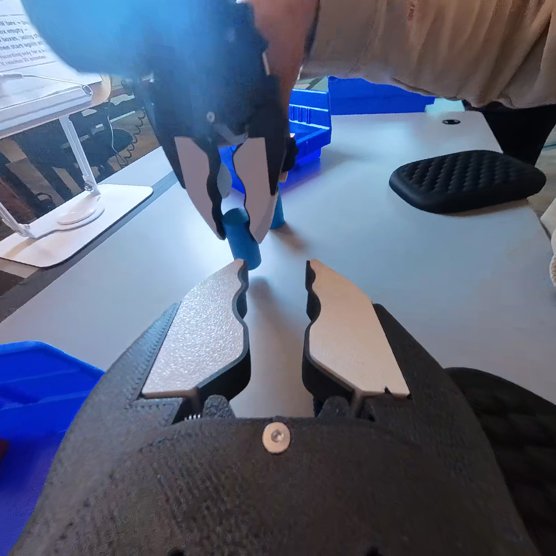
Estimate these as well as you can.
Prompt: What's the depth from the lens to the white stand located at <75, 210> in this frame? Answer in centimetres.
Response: 41.1 centimetres

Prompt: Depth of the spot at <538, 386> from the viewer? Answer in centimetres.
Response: 16.7 centimetres

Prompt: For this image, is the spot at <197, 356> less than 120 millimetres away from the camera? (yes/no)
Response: Yes

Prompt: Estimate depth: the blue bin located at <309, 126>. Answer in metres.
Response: 0.448 metres

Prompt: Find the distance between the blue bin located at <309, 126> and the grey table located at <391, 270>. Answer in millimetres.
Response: 349 millimetres

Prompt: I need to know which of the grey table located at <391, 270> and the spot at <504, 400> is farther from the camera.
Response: The grey table located at <391, 270>

